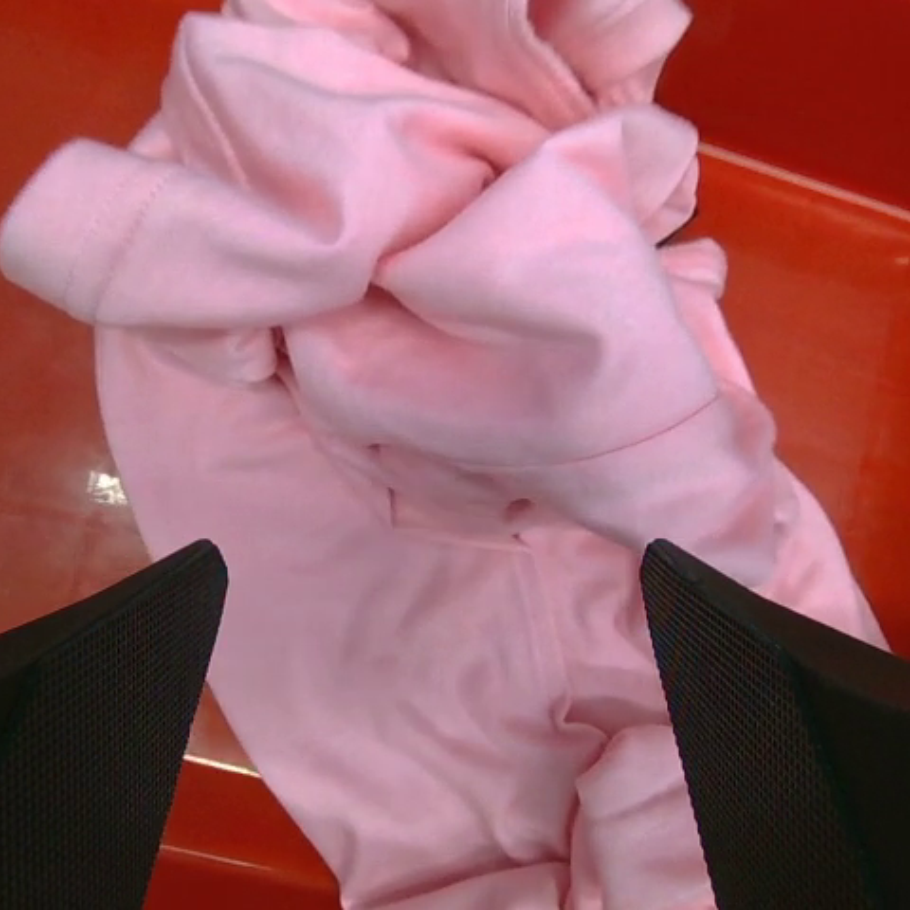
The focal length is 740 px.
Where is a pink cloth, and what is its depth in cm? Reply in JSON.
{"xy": [410, 368], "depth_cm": 17.5}
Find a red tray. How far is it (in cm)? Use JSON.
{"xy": [882, 198], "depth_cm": 23.7}
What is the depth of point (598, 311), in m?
0.15
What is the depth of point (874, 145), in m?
0.21
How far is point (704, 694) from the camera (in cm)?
11.2
